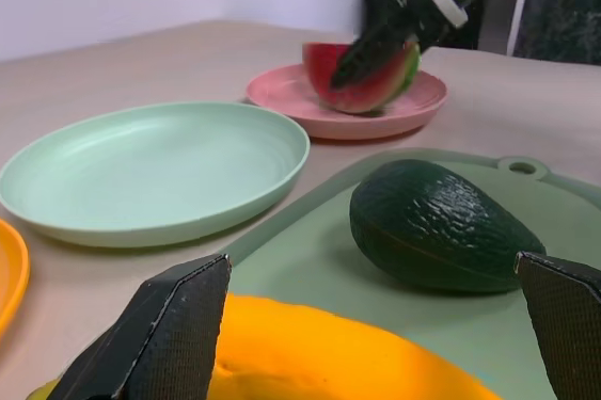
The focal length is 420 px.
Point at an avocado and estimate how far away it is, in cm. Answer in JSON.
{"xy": [425, 224], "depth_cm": 17.7}
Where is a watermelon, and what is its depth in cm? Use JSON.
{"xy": [368, 96], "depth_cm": 36.5}
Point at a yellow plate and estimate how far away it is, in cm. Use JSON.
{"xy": [12, 260], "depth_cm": 20.6}
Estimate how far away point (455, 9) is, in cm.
30.6
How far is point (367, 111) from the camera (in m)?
0.39
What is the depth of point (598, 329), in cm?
7.0
